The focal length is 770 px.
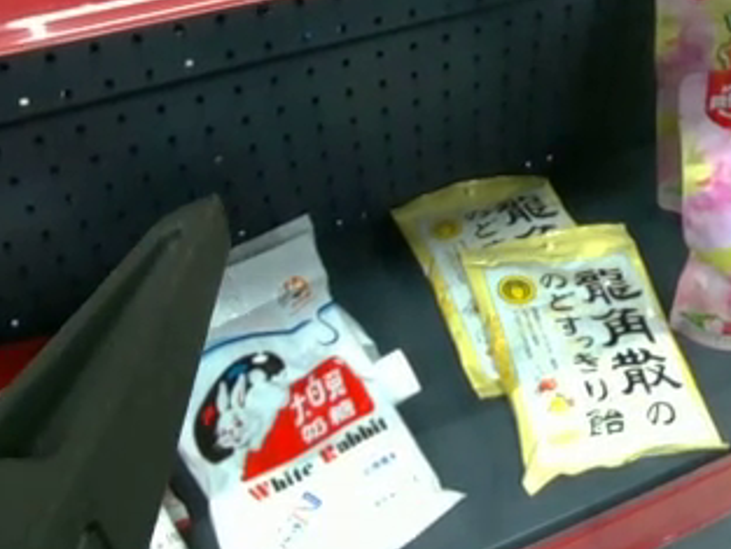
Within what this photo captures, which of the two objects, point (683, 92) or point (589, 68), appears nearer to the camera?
point (683, 92)

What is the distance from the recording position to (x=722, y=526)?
2.753 ft

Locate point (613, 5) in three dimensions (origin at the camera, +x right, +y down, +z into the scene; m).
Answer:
(0.190, -0.207, 0.568)

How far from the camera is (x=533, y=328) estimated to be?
518 mm

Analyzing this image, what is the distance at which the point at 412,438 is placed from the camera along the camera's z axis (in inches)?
19.00

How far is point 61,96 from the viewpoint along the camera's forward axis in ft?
1.630

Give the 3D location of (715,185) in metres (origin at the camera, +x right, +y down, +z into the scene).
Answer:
(0.212, -0.053, 0.441)

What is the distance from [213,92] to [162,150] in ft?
0.176

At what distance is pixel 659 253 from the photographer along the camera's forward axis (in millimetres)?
583

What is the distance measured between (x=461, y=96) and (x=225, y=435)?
300mm

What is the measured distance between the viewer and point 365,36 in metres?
0.530

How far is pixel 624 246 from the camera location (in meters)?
0.568

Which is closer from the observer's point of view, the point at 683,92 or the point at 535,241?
the point at 683,92

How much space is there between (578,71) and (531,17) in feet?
0.230

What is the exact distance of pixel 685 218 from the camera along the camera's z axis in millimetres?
464

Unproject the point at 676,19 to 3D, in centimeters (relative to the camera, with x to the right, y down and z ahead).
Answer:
(22.8, -18.7, 53.5)

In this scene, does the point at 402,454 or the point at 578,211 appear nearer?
the point at 402,454

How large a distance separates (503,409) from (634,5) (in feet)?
1.077

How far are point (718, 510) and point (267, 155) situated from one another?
398 mm

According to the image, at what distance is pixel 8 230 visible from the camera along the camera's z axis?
54.1 centimetres

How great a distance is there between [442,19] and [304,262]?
19.6 centimetres
